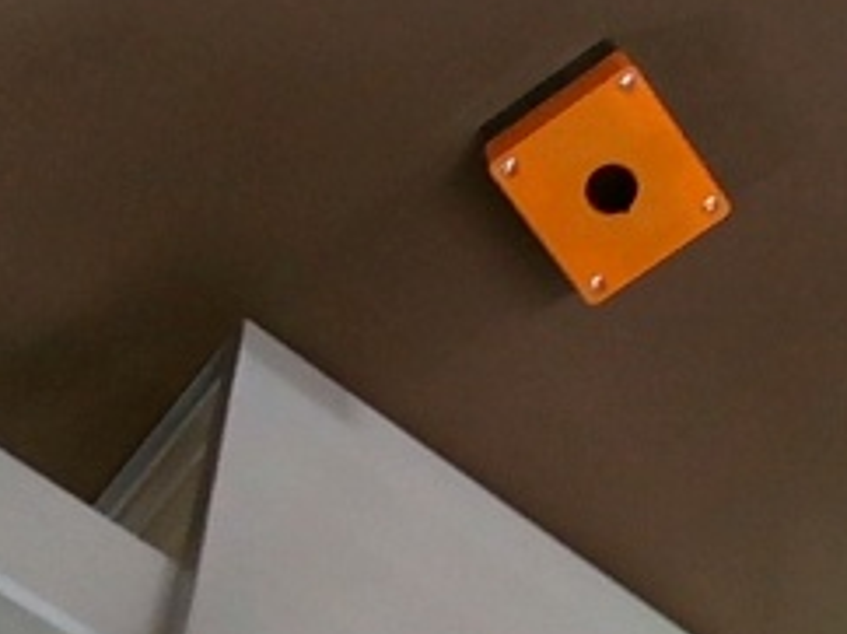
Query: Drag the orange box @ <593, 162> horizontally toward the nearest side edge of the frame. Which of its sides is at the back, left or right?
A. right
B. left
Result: B
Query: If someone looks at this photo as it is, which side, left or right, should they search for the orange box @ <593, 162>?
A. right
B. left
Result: A
